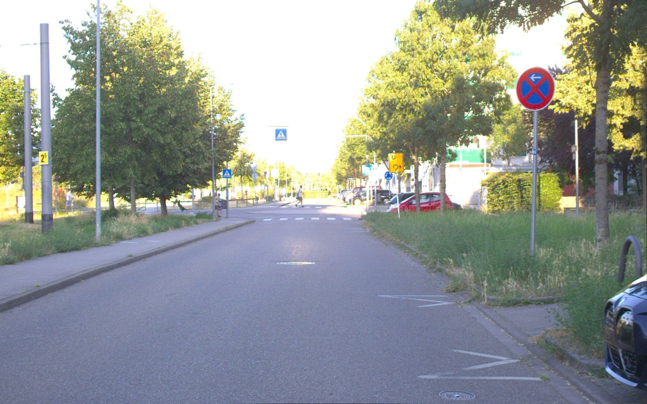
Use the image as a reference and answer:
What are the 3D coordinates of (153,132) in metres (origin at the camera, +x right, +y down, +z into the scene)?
(-6.20, -2.42, 42.64)

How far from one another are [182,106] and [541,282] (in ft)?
100

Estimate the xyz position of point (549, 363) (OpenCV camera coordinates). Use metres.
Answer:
(1.97, 1.43, 10.01)

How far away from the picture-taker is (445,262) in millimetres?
20903

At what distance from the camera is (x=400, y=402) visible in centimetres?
821

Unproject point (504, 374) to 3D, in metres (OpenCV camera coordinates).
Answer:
(1.48, 1.43, 9.37)

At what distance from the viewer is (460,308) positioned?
14640mm

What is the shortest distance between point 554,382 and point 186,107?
117 ft

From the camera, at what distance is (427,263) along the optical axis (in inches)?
920

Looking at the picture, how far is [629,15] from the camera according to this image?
17.4 meters

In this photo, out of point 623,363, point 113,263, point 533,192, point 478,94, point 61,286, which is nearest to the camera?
point 623,363

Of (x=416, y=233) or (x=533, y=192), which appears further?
(x=533, y=192)

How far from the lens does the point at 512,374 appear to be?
30.8 feet

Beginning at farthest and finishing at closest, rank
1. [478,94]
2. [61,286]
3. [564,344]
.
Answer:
[478,94], [61,286], [564,344]

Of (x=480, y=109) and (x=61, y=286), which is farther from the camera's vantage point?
(x=480, y=109)

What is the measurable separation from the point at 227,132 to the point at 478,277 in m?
48.2

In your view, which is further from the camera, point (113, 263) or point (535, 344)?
point (113, 263)

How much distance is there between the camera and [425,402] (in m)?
8.24

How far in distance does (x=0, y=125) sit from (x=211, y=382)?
189ft

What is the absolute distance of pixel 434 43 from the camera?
41.2m

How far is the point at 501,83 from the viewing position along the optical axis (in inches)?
1623

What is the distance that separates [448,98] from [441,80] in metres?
0.91

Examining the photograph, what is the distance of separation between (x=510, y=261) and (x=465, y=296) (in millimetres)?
945
